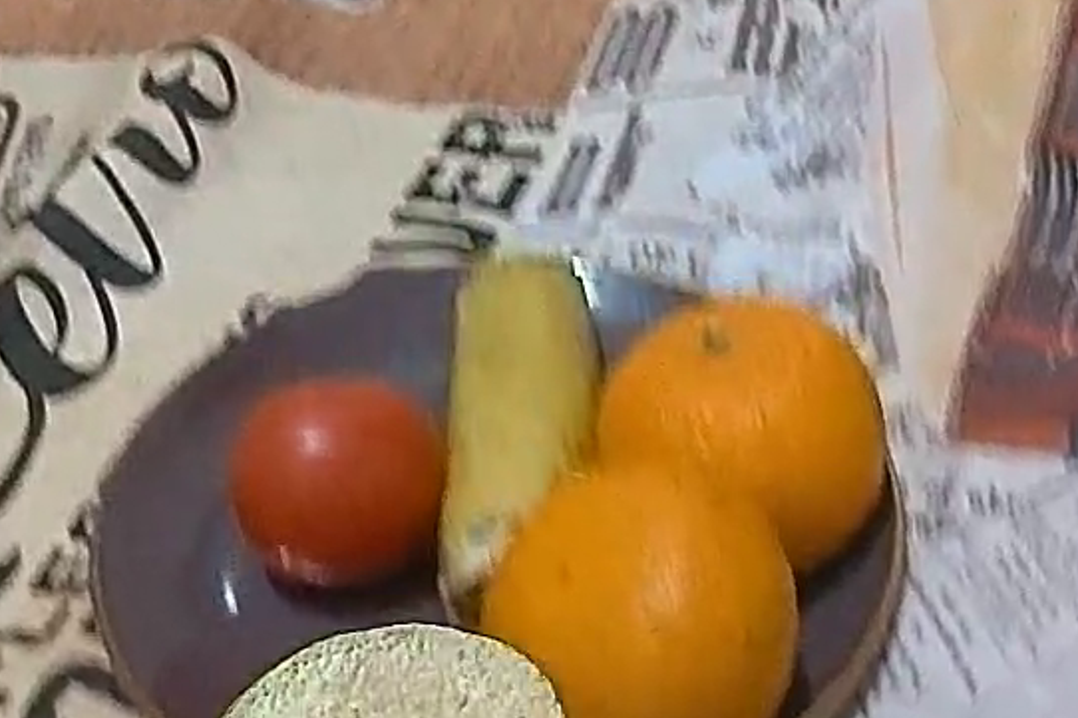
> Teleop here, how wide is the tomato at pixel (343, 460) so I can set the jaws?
Looks like 1.9 inches.
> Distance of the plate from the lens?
The camera is 11.4 inches from the plate.
